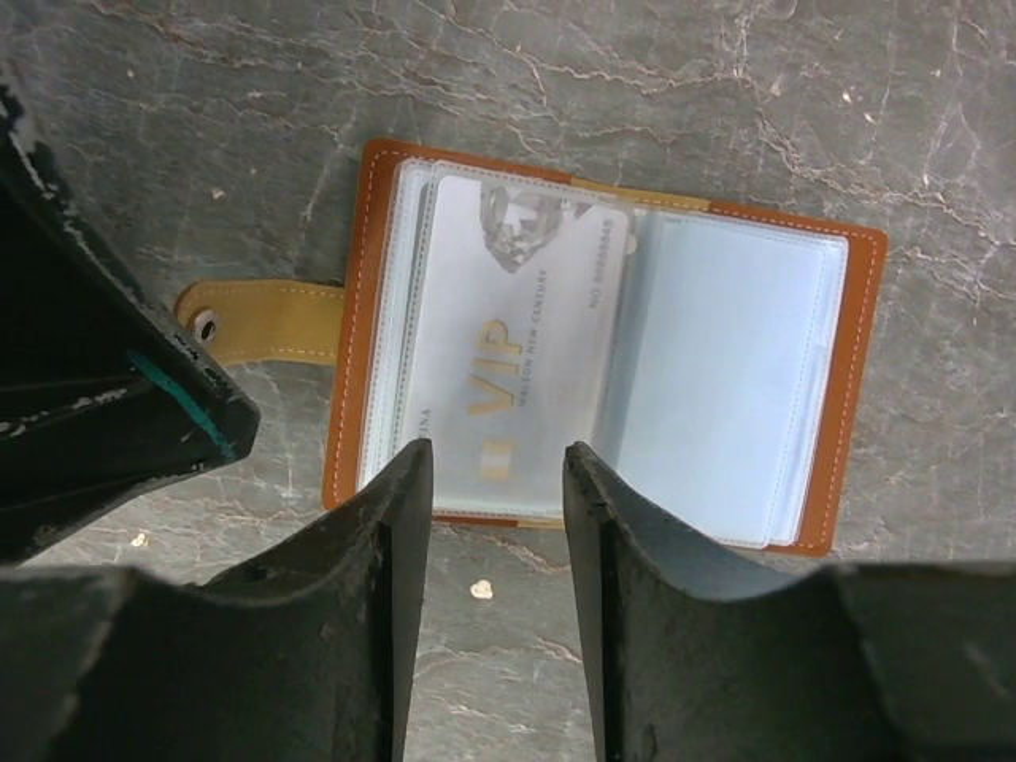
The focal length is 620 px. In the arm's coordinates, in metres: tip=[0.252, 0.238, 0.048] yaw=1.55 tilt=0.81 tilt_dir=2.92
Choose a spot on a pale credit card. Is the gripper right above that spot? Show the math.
Pale credit card: pixel (508, 351)
Going straight down, the gripper lands at: (477, 437)
Error right in the picture ~ 0.008 m
Error up in the picture ~ 0.024 m
Picture right, in the arm's axes = (cos(yaw), sin(yaw)) = (cos(1.55), sin(1.55)) = (0.021, 1.000)
Picture up, in the arm's axes = (-sin(yaw), cos(yaw)) = (-1.000, 0.021)
Move = error right * picture right + error up * picture up = 0.008 * (0.021, 1.000) + 0.024 * (-1.000, 0.021) = (-0.024, 0.009) m
Target = tip + move = (0.252, 0.238) + (-0.024, 0.009) = (0.228, 0.247) m
Length of the move = sqrt((-0.024)**2 + 0.009**2) = 0.026 m
Lined up (within 0.02 m)? 0.026 >= 0.02, so no
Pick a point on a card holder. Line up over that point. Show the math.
Card holder: pixel (351, 334)
Going straight down, the gripper lands at: (477, 437)
Error right in the picture ~ -0.034 m
Error up in the picture ~ 0.029 m
Picture right, in the arm's axes = (cos(yaw), sin(yaw)) = (cos(1.55), sin(1.55)) = (0.021, 1.000)
Picture up, in the arm's axes = (-sin(yaw), cos(yaw)) = (-1.000, 0.021)
Move = error right * picture right + error up * picture up = -0.034 * (0.021, 1.000) + 0.029 * (-1.000, 0.021) = (-0.030, -0.033) m
Target = tip + move = (0.252, 0.238) + (-0.030, -0.033) = (0.222, 0.205) m
Length of the move = sqrt((-0.030)**2 + (-0.033)**2) = 0.045 m
Lined up before the move (within 0.02 m)? 0.045 >= 0.02, so no
